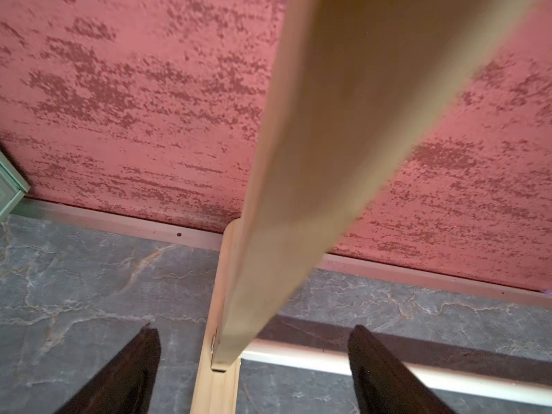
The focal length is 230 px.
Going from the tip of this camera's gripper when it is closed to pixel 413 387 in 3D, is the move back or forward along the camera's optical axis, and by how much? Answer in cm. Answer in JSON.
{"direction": "back", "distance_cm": 2.7}

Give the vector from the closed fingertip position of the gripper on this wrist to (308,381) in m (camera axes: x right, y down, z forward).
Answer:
(0.034, 0.077, 0.090)

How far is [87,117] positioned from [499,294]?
0.435 m

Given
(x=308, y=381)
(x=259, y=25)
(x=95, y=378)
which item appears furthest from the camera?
(x=308, y=381)

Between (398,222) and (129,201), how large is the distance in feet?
0.883

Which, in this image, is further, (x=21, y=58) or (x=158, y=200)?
(x=158, y=200)

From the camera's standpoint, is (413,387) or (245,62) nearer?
(413,387)

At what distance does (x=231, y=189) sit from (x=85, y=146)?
124 mm

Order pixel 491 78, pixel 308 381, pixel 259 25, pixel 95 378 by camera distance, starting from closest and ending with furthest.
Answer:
pixel 95 378 → pixel 259 25 → pixel 491 78 → pixel 308 381

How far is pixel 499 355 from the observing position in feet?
0.801

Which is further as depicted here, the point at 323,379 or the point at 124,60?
the point at 323,379

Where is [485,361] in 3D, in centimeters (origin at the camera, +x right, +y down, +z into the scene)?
(19.3, 13.4, 23.7)

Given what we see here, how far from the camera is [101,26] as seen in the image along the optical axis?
0.379 feet

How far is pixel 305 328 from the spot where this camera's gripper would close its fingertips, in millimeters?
127

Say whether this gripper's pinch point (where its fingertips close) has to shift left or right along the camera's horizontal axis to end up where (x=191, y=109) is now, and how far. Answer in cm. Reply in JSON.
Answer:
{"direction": "left", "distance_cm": 4.8}

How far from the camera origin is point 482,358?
237 millimetres

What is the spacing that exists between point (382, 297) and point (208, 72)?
24.2 cm

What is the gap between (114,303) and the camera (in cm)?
17.3

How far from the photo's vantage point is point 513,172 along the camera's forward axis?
7.48 inches

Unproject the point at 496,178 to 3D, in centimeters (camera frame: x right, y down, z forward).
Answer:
(16.6, -2.0, 19.4)

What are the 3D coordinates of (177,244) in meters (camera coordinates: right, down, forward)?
(-0.096, 0.034, 0.215)

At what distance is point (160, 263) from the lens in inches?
7.91

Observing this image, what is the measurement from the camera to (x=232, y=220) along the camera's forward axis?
24.3 centimetres

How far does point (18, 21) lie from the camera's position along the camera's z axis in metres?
0.112

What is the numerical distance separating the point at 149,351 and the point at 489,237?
1.019 ft

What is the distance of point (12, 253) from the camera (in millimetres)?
170

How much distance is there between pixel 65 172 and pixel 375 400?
10.69 inches
